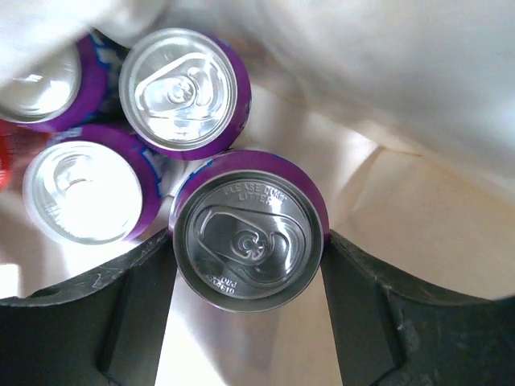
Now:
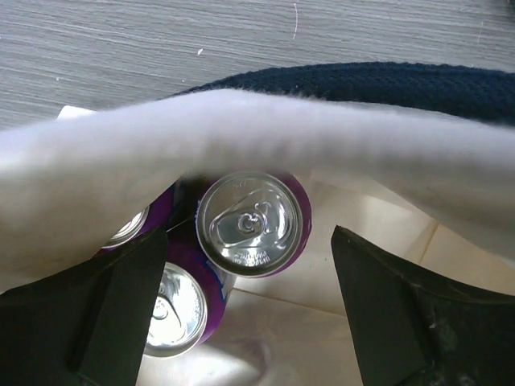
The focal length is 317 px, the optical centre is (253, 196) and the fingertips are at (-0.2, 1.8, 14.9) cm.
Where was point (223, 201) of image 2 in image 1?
[153, 64]
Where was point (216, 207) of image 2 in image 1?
[144, 69]
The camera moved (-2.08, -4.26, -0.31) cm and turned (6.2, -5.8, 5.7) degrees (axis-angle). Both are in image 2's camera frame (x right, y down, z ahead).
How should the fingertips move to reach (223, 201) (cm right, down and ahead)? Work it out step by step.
Match in image 1: (153, 64)
Lens distortion: small
With the camera's turn undone = (153, 64) rotated by (-6.2, 5.8, -5.7) degrees = (180, 114)
Parallax in y = 114 - 201 = -87 px
Pixels from centre = 114 - 196 = -82 px
Depth = (focal length * move down - pixels from centre * move ahead) / parallax = (317 * (-4.26) - (-82) * (-0.31)) / (-87) = (-1350.42 - 25.42) / (-87) = -1375.84 / (-87) = 15.8 cm
Right of the camera = (x - centre x) * depth / focal length = (223 - 253) * 15.8 / 317 = -1.5 cm
Down from the camera = (y - centre y) * depth / focal length = (201 - 196) * 15.8 / 317 = 0.2 cm
Offset = (right, down, depth) - fingertips = (-1.5, 0.2, 15.8) - (-0.2, 1.8, 14.9) = (-1.3, -1.6, 0.9) cm
Between the fingers? no
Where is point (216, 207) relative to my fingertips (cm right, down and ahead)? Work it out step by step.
Match in image 1: (144, 69)
Lens distortion: small
With the camera's turn undone = (144, 69) rotated by (-6.2, 5.8, -5.7) degrees = (172, 119)
Parallax in y = 119 - 207 = -88 px
Pixels from centre = 119 - 196 = -77 px
Depth = (focal length * move down - pixels from centre * move ahead) / parallax = (317 * (-4.26) - (-77) * (-0.31)) / (-88) = (-1350.42 - 23.87) / (-88) = -1374.29 / (-88) = 15.6 cm
Right of the camera = (x - centre x) * depth / focal length = (216 - 253) * 15.6 / 317 = -1.8 cm
Down from the camera = (y - centre y) * depth / focal length = (207 - 196) * 15.6 / 317 = 0.5 cm
Offset = (right, down, depth) - fingertips = (-1.8, 0.5, 15.6) - (-0.2, 1.8, 14.9) = (-1.6, -1.3, 0.7) cm
Between the fingers? maybe
